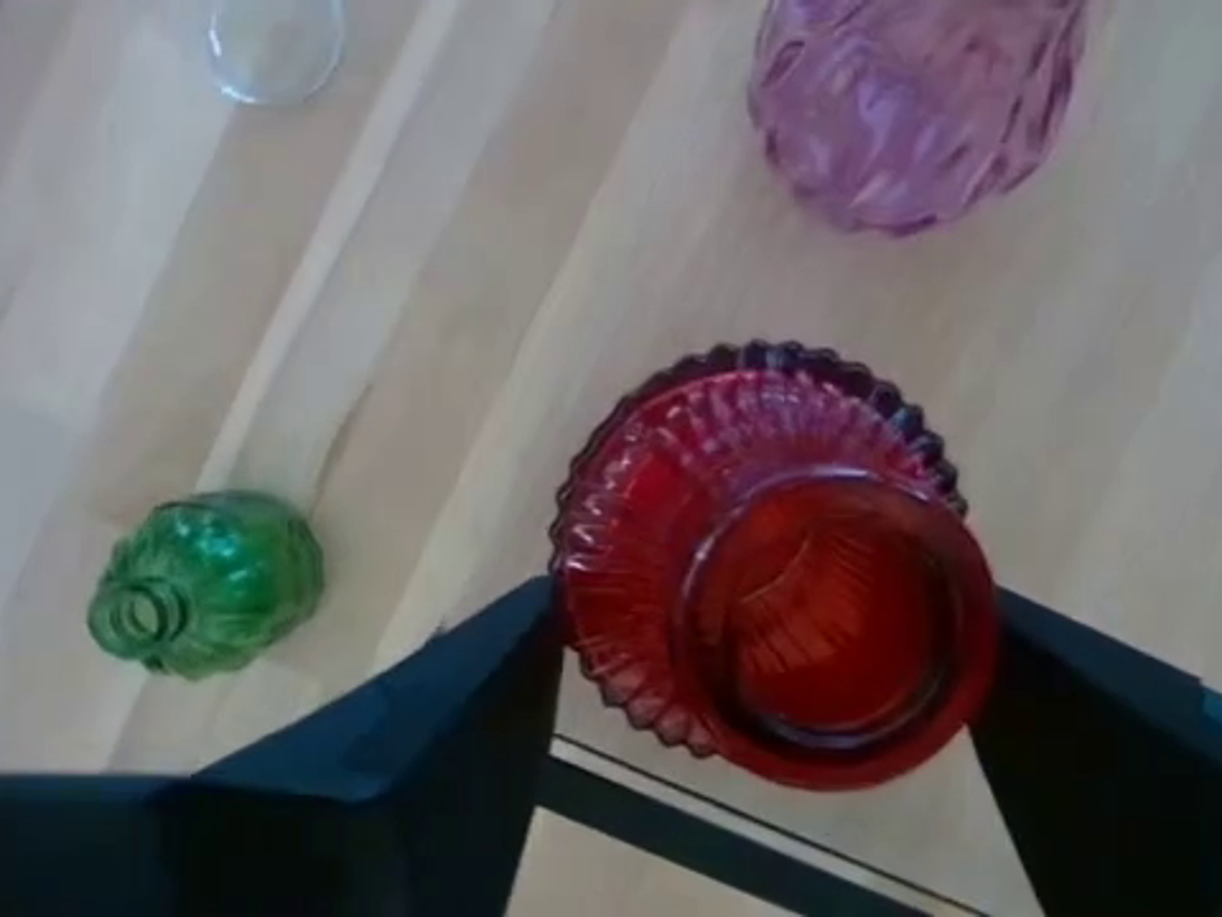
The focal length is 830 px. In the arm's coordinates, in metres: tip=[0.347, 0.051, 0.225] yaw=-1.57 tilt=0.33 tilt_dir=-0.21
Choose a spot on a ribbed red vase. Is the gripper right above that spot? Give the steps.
Ribbed red vase: pixel (767, 564)
Where the gripper would land: (753, 610)
Error right in the picture ≈ -0.002 m
Error up in the picture ≈ 0.009 m
Picture right, in the arm's axes = (cos(yaw), sin(yaw)) = (cos(-1.57), sin(-1.57)) = (0.001, -1.000)
Picture up, in the arm's axes = (-sin(yaw), cos(yaw)) = (1.000, 0.001)
Move = error right × picture right + error up × picture up = -0.002 × (0.001, -1.000) + 0.009 × (1.000, 0.001) = (0.009, 0.002) m
Goal = tip + move = (0.347, 0.051) + (0.009, 0.002) = (0.356, 0.053) m
Length of the move = √(0.009² + 0.002²) = 0.009 m
Lined up (within 0.02 m)? 0.009 < 0.02, so yes
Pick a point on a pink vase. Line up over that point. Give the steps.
Pink vase: pixel (910, 90)
Where the gripper would land: (753, 610)
Error right in the picture ≈ 0.034 m
Error up in the picture ≈ 0.085 m
Picture right, in the arm's axes = (cos(yaw), sin(yaw)) = (cos(-1.57), sin(-1.57)) = (0.001, -1.000)
Picture up, in the arm's axes = (-sin(yaw), cos(yaw)) = (1.000, 0.001)
Move = error right × picture right + error up × picture up = 0.034 × (0.001, -1.000) + 0.085 × (1.000, 0.001) = (0.085, -0.034) m
Goal = tip + move = (0.347, 0.051) + (0.085, -0.034) = (0.432, 0.017) m
Length of the move = √(0.085² + (-0.034)²) = 0.092 m
Lined up before the move (within 0.02 m)? 0.092 ≥ 0.02, so no
